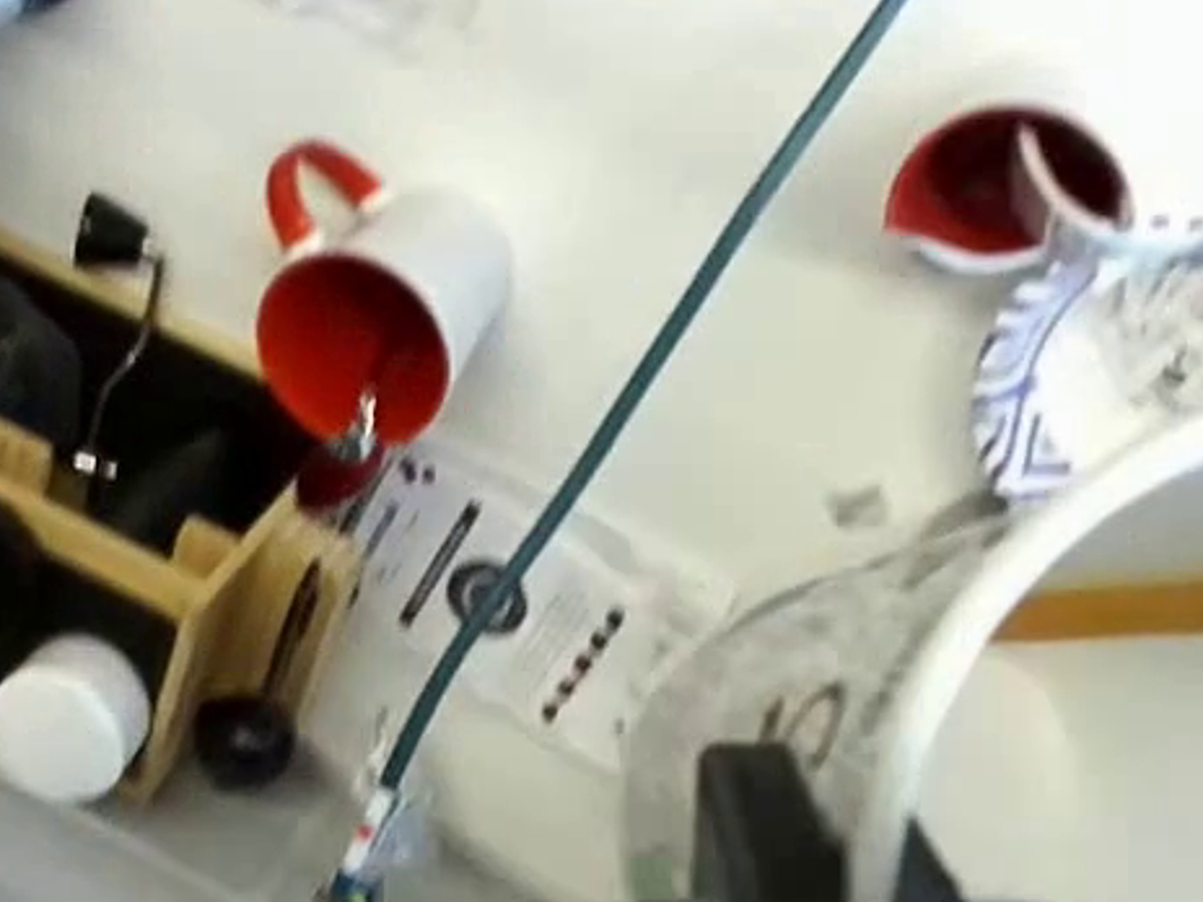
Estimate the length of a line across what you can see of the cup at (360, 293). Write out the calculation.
True size ≈ 11.0 cm
Opposite edges: (268, 285), (503, 306)
Size in pixels = sqrt((503 - 268)^2 + (306 - 285)^2) = 236 px
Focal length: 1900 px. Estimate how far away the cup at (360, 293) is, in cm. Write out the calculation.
Distance = focal length * true size / size in pixels = 1900 * 11.0 / 236 = 88.6 cm
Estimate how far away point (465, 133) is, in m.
0.863
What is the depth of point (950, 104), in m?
0.787
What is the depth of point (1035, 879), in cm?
24.6
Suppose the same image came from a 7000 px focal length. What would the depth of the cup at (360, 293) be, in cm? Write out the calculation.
Distance = focal length * true size / size in pixels = 7000 * 11.0 / 236 = 326.3 cm
